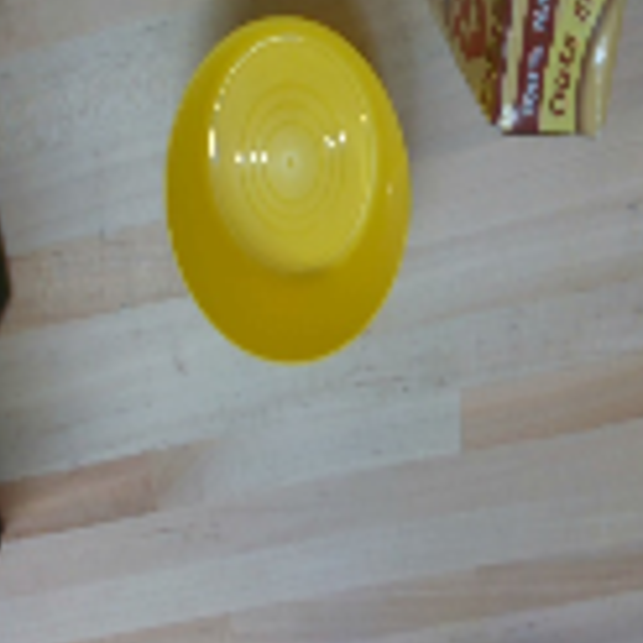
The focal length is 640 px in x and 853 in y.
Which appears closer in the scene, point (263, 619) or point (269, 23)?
point (269, 23)

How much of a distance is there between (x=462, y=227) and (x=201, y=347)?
6.19 inches

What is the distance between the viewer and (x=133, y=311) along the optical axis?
36.9 centimetres

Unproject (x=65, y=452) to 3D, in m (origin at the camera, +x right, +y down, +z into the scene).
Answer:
(-0.159, 0.061, 0.404)

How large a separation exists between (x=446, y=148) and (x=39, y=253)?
0.225m

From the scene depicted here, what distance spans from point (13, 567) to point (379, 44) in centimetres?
34.5

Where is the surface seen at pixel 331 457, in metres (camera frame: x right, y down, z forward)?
(0.007, 0.064, 0.404)

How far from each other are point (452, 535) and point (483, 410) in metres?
0.074

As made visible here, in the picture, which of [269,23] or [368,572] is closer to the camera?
[269,23]

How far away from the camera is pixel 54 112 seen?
33.1cm

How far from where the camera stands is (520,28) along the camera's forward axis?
0.197m

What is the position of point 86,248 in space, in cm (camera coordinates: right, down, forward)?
(-12.9, -3.0, 35.6)

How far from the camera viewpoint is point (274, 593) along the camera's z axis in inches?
17.45

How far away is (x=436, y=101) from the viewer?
327 millimetres

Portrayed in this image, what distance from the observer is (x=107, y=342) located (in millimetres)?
376

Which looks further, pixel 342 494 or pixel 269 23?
pixel 342 494

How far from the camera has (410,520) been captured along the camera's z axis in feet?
1.379

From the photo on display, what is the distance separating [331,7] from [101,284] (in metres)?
0.169

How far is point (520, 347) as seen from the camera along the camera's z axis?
1.233 ft

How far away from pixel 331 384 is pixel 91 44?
188mm

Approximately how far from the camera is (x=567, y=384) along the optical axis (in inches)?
15.13
